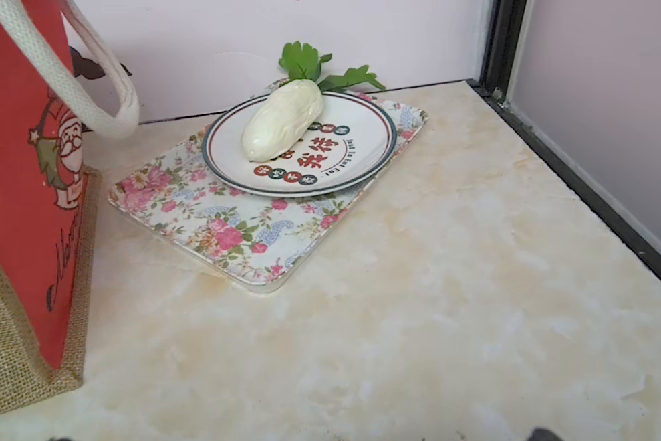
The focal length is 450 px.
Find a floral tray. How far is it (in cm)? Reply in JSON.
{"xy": [249, 233], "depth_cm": 39.8}
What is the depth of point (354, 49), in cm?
62.1
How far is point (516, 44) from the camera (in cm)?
61.2
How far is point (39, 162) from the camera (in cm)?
29.0
